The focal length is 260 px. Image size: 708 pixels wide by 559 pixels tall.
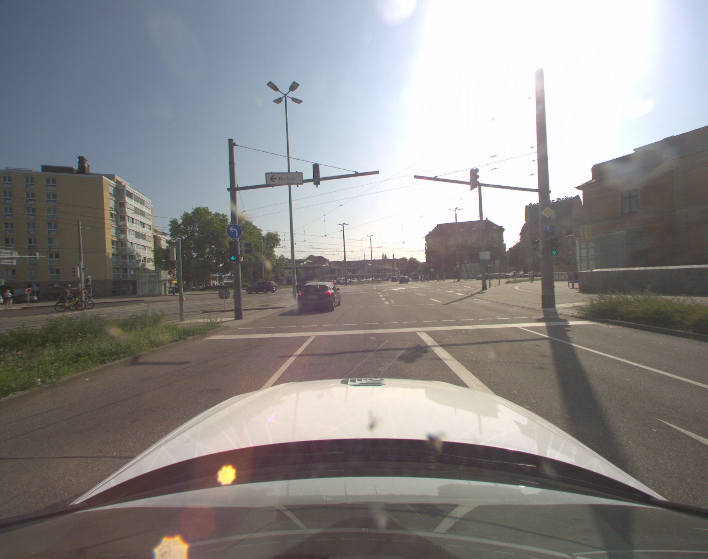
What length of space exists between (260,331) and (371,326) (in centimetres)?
348

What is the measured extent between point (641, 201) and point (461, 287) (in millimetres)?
19023

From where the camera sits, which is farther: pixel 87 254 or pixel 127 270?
pixel 127 270

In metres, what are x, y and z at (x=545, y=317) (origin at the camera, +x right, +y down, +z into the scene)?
(6.74, 1.42, 9.57)

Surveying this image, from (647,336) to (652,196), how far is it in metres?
30.7

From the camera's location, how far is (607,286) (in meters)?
16.1

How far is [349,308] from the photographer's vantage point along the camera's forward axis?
1439 cm

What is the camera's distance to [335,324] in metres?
8.98

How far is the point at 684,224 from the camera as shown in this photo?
23.8 meters

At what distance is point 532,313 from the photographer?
35.7 feet

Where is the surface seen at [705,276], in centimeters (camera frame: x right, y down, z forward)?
(1645, -6, 1255)

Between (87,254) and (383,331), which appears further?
(87,254)

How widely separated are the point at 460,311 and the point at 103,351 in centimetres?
1162

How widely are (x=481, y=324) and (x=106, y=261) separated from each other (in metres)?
67.2

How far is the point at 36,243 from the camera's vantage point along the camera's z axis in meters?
47.3

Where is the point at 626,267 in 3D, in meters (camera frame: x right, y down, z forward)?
(17.91, -0.68, 17.73)

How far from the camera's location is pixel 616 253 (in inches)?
851

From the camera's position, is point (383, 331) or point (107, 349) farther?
point (383, 331)

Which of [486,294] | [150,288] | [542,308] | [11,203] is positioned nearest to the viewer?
[542,308]

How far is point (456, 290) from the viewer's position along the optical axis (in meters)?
27.6

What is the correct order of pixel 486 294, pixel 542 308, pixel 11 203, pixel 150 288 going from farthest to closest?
pixel 11 203, pixel 150 288, pixel 486 294, pixel 542 308

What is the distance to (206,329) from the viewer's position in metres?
7.55

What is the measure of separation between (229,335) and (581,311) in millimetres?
11870
